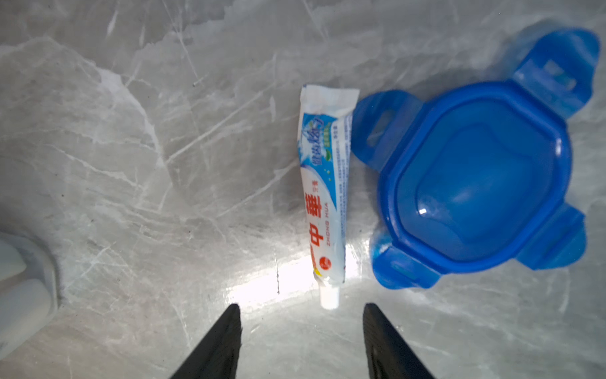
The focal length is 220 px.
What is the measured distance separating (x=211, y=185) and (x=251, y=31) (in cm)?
7.6

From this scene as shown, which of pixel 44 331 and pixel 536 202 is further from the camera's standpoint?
pixel 44 331

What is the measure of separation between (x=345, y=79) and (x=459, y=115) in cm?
5.4

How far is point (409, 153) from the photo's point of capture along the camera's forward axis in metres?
0.103

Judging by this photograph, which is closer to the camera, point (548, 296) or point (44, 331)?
point (548, 296)

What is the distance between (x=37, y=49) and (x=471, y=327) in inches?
11.21

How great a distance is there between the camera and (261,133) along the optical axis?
0.118 metres

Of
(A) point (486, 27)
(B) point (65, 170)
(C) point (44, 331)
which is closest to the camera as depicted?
(A) point (486, 27)

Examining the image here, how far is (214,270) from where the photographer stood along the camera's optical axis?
140mm

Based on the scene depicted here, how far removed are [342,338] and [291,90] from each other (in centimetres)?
14.5

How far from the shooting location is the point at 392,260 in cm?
12.1

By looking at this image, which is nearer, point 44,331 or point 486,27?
point 486,27

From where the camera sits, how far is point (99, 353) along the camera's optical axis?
0.163m

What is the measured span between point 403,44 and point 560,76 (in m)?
0.065

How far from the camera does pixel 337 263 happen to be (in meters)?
0.111

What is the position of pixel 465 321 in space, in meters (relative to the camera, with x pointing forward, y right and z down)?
(0.138, 0.100, 0.076)

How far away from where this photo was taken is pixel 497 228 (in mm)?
115

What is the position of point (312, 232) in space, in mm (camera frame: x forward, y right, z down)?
(114, 5, 20)

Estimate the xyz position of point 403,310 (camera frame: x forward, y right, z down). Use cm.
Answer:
(13.9, 6.2, 6.9)

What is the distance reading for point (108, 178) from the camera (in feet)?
0.426

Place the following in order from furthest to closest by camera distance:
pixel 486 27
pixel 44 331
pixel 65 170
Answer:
pixel 44 331
pixel 65 170
pixel 486 27

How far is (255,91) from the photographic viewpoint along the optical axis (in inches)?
4.45

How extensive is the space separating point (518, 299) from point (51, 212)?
0.286 meters
